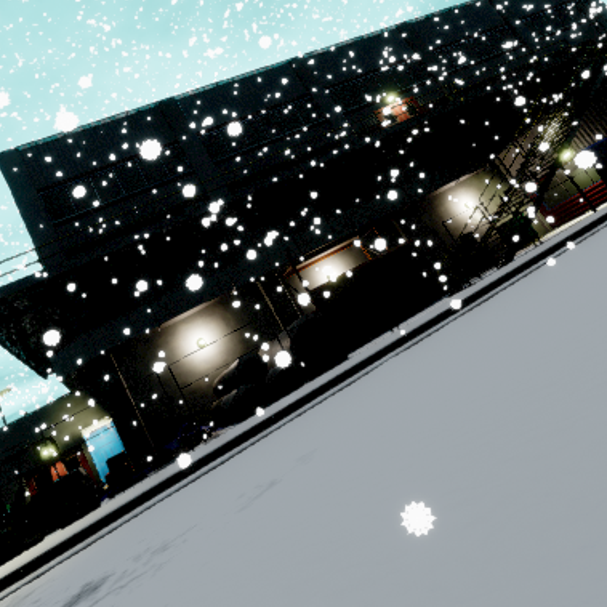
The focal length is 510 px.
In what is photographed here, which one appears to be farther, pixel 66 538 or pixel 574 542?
pixel 66 538

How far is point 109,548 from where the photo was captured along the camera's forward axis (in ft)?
24.3

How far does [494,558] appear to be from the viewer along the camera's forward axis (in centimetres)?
213

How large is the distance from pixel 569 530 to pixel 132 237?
61.5ft

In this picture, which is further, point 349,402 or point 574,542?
point 349,402

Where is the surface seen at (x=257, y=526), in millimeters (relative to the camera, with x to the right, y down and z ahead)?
(-408, 1739, 4371)

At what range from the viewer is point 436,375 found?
6.51 meters

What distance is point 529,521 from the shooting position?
7.43 ft

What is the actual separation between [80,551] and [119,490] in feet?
19.9

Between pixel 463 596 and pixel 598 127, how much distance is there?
27401mm

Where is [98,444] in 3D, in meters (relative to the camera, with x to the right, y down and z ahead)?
(-10.16, 6.73, 25.24)

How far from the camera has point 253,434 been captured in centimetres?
1045

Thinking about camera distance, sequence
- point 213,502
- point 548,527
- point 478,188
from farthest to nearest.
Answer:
point 478,188, point 213,502, point 548,527

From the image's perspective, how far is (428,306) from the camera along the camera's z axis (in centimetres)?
2297

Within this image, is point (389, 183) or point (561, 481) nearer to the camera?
point (561, 481)

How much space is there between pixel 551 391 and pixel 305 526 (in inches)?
72.6

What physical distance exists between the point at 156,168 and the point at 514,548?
78.4 feet

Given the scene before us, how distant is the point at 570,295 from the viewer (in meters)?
6.84

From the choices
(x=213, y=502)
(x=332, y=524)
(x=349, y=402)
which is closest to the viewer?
(x=332, y=524)

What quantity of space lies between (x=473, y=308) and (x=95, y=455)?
20276 mm

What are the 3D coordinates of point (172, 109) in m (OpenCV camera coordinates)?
(-6.65, -9.79, 24.10)

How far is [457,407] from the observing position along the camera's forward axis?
178 inches

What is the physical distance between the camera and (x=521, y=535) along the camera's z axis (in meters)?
2.18
